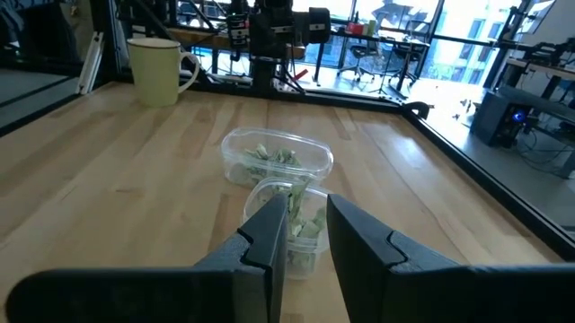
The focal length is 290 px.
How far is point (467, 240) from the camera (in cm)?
34.6
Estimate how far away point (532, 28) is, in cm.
338.7
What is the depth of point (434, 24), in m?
4.071
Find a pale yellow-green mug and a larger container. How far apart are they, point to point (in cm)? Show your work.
Pale yellow-green mug: at (156, 56), depth ≈ 53.0 cm
Larger container: at (248, 170), depth ≈ 36.6 cm
Difference across the image ≈ 27.5 cm
Depth difference = 53.0 - 36.6 = 16.4 cm
Straight-line distance = √(difference across the image² + depth difference²) = √(27.5² + 16.4²) = 32.0 cm
